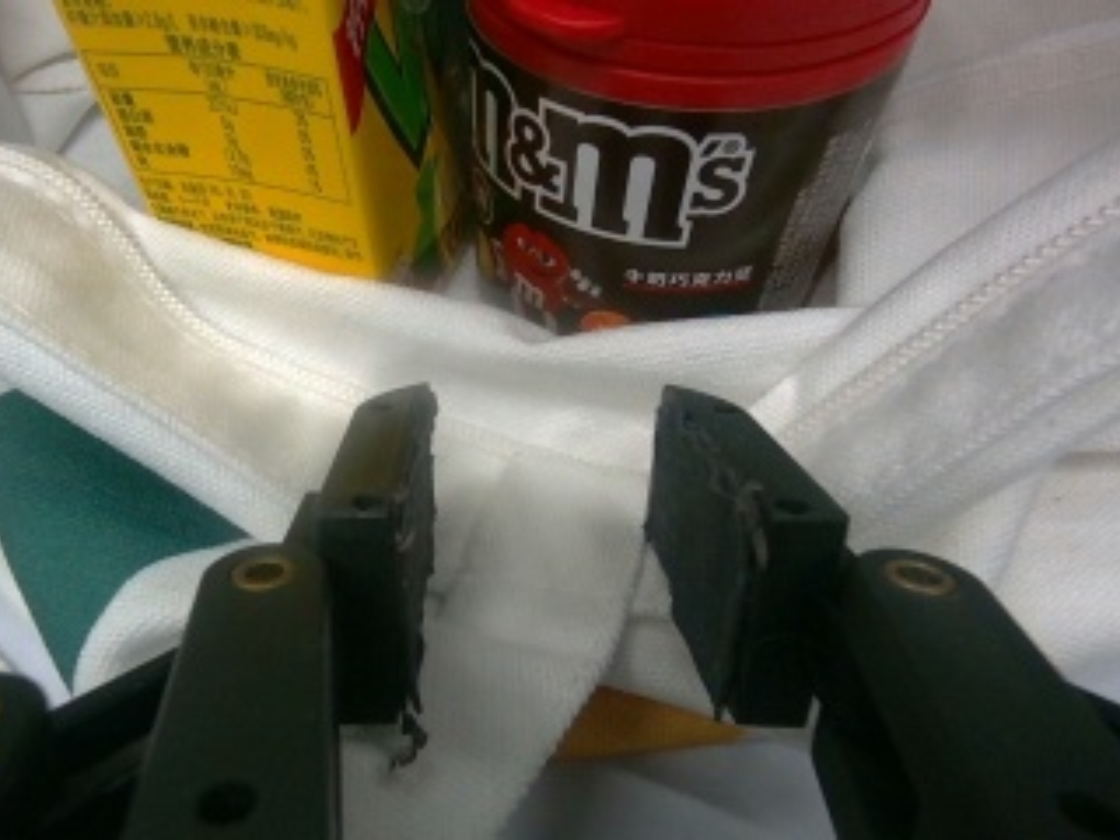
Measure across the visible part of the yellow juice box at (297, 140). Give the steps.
Actual span ≈ 4.9 cm
Edge pixels: (120, 140), (442, 140)
Span in the image = 442 − 120 = 322 px
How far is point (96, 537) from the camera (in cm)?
10.1
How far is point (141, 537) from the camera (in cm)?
9.6
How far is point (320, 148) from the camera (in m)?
0.11
